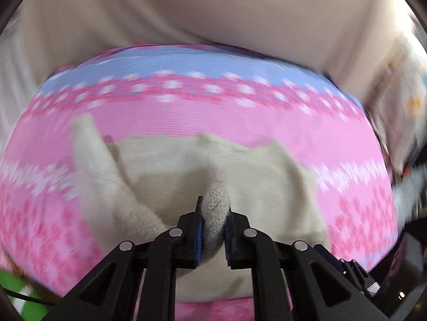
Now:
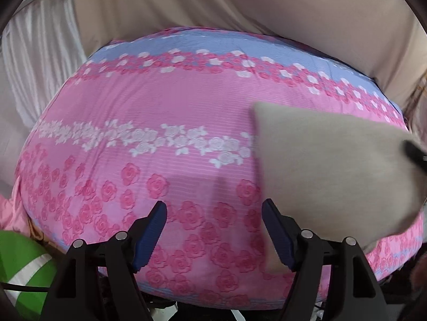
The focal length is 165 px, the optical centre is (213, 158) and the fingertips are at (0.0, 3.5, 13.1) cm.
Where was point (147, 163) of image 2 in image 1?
[78, 207]
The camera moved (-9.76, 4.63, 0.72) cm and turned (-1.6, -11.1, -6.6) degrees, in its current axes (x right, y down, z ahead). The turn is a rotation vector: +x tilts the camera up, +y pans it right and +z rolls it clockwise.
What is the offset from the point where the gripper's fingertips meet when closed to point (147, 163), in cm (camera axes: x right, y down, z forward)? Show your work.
Same point in image 1: (78, 207)
Lens distortion: too large to triangulate
Depth by eye ≈ 25.3 cm
Right of the camera ≈ -10.7 cm
Down from the camera ≈ 0.9 cm
From the fingertips = (right, down, depth) - fingertips = (-10.7, 0.9, 25.3) - (0.0, 3.5, 13.1) = (-10.7, -2.6, 12.2) cm
Between the fingers? no
